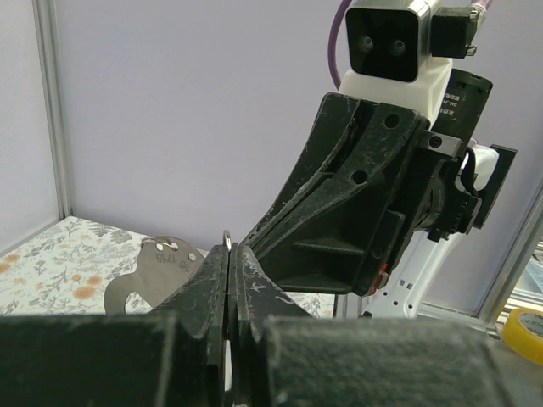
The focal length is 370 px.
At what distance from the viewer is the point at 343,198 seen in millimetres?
174

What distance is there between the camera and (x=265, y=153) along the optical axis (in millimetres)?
764

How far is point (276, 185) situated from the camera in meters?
0.784

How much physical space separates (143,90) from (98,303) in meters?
0.451

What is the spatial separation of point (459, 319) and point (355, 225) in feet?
2.278

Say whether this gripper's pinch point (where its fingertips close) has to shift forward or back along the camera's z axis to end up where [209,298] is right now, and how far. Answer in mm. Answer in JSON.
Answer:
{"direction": "back", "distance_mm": 62}

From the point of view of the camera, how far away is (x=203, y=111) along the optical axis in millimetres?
757

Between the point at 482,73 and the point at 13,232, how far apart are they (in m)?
0.995

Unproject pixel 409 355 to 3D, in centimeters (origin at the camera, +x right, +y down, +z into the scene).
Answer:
(1.2, 1.3, 3.2)

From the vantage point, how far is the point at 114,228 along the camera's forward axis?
35.21 inches

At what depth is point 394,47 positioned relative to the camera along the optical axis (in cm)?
19.4

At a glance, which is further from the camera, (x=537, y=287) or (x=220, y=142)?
(x=537, y=287)

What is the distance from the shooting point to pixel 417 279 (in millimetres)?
500

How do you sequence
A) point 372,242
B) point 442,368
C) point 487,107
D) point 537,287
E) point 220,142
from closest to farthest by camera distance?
point 442,368
point 372,242
point 487,107
point 220,142
point 537,287

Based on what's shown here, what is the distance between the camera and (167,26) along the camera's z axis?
2.321 ft

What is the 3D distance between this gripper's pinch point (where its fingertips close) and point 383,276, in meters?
0.097

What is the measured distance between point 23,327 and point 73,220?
99.9 cm

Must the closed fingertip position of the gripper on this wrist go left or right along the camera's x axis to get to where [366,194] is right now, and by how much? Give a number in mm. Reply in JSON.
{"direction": "right", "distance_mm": 64}

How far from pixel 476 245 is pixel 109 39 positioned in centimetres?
85.3

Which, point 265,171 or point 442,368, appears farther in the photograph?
point 265,171

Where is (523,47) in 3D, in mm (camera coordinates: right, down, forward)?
(391, -245, 605)

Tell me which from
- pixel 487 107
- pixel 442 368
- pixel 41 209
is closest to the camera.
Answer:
pixel 442 368

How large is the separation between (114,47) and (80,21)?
3.62 inches

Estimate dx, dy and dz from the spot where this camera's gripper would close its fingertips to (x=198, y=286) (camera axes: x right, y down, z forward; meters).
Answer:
(-0.004, 0.001, -0.054)

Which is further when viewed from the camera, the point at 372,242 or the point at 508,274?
the point at 508,274

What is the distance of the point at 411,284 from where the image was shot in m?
0.500

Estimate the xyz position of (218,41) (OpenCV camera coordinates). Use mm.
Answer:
(-103, -313, 698)
